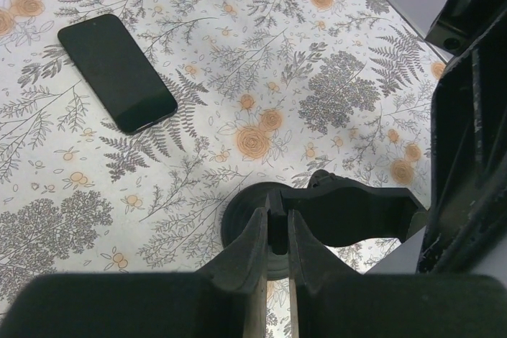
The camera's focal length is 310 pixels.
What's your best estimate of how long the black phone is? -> 14.9 cm.
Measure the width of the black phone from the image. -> 7.1 cm.
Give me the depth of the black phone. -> 35.8 cm.
